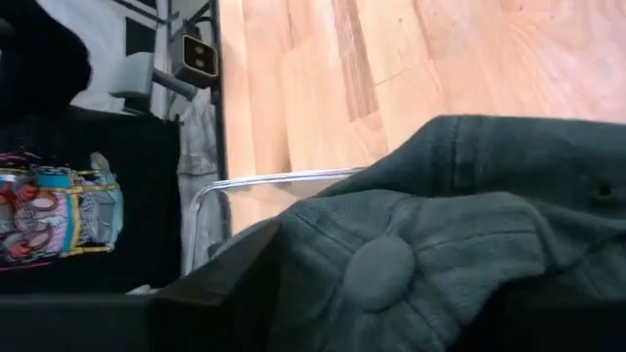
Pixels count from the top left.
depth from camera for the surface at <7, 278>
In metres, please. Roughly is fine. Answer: 0.54 metres.
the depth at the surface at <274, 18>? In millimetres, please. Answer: 330 millimetres.
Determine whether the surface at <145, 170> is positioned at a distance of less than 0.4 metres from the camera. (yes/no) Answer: No.
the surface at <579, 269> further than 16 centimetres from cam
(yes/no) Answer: No.
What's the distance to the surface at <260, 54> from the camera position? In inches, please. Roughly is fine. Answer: 13 inches.
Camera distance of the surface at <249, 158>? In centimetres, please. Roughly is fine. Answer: 32 centimetres.
